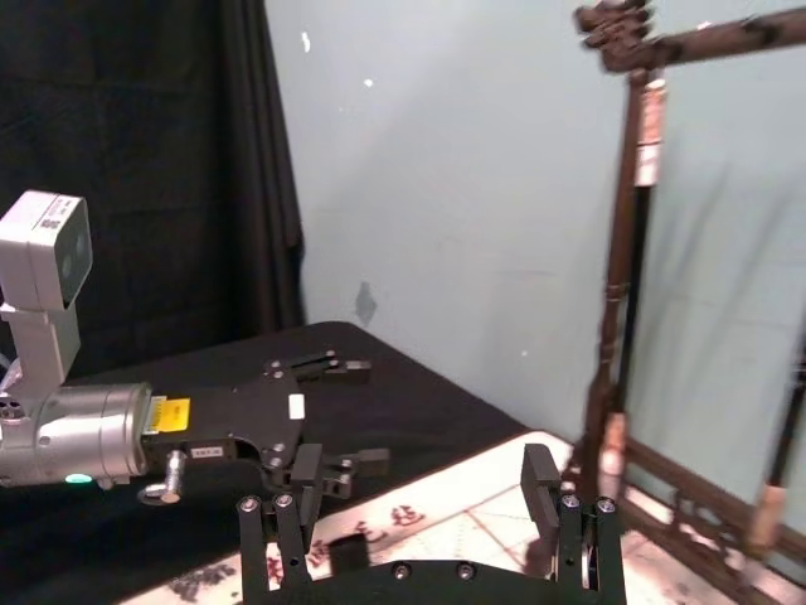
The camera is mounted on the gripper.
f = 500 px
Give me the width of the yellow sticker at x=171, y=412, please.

Maybe 2.2 cm.

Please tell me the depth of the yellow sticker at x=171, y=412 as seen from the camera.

I'd estimate 30.8 cm.

